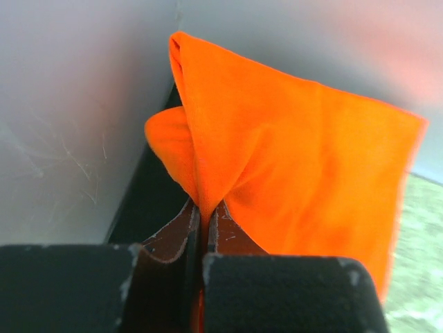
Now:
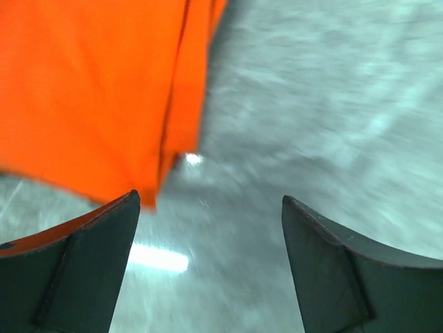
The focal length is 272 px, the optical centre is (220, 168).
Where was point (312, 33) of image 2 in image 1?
[417, 222]
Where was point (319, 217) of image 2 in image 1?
on the gripper
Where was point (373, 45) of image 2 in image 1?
out of view
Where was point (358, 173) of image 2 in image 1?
out of view
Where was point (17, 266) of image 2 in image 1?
on the gripper
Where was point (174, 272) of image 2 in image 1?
out of view
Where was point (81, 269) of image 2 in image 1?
on the gripper
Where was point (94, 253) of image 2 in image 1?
on the gripper
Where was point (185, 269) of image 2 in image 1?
out of view
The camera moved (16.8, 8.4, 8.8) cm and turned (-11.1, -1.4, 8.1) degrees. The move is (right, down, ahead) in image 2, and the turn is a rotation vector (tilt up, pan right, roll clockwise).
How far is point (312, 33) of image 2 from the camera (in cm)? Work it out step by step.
Match in image 1: (417, 222)
Lens distortion: small
Corrected for the turn = (417, 222) rotated by (11.1, 1.4, -8.1) degrees = (427, 140)
Disparity in x = 427 - 312 = 115 px
Pixels from centre = 427 - 220 = 207 px
Depth = (focal length * move right - pixels from centre * move ahead) / disparity = (272 * 16.8 - 207 * 8.8) / 115 = (4569.6 - 1821.6) / 115 = 2748 / 115 = 23.9 cm
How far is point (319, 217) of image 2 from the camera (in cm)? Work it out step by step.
Match in image 1: it moves with the camera, so can't triangulate
Depth by eye ≈ 10.9 cm
